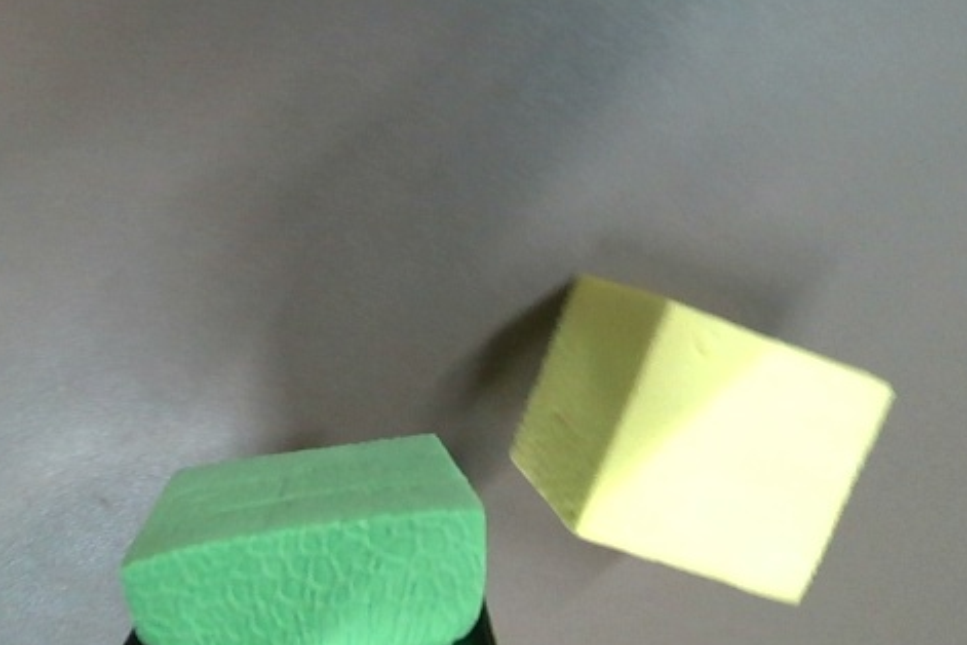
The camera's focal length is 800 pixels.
To grasp the loose yellow block, the gripper must open about 60 millimeters.
Measured end to end, the loose yellow block is approximately 84 millimeters.
